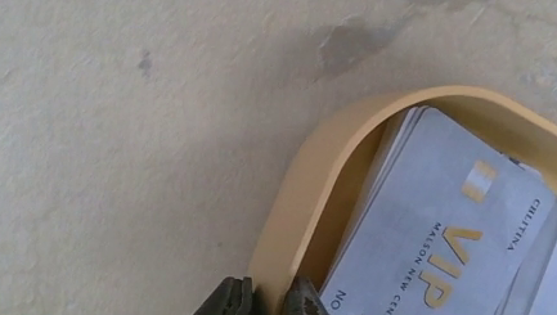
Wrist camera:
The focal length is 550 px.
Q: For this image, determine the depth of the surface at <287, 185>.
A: ~16.2 centimetres
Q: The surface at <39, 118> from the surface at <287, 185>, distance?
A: ~7.1 centimetres
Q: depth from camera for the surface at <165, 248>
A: ~16.3 centimetres
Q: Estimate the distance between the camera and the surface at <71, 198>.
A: ~15.6 centimetres
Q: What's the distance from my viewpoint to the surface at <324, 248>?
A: ~15.3 centimetres
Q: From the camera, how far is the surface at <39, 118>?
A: ~15.2 centimetres
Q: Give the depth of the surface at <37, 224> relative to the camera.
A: ~15.4 centimetres
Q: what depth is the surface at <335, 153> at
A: ~14.0 centimetres
